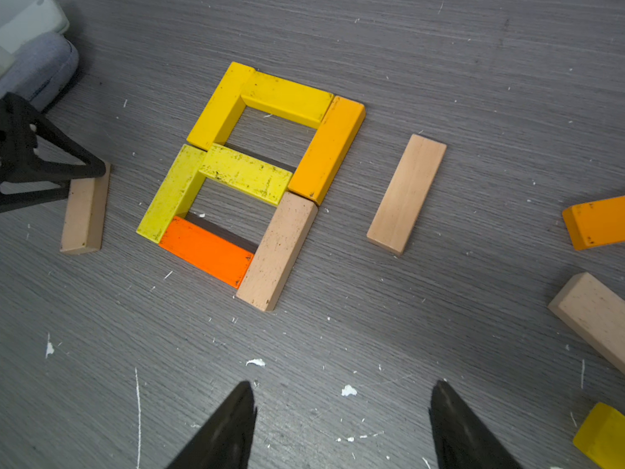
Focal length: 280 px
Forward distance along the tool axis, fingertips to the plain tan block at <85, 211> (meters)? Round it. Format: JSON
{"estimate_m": 0.19}
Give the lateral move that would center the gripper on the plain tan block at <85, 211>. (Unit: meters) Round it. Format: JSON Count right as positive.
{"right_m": -0.27}
